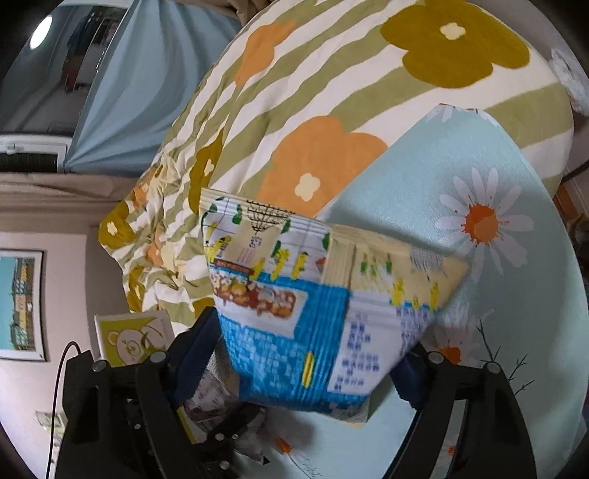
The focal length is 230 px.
Input: Let me know the depth of pixel (207, 350). Measure in cm. Number only.
Output: 8.7
Input: Please report the distance between the lens and pixel (419, 153). Measure in cm. Number only.
Output: 10.6
Input: Could you estimate how far pixel (395, 318) is from the camera? Measure in cm. Number only.
Output: 7.4
Input: which one closer to camera, pixel (296, 377) or pixel (217, 118)?
Output: pixel (296, 377)
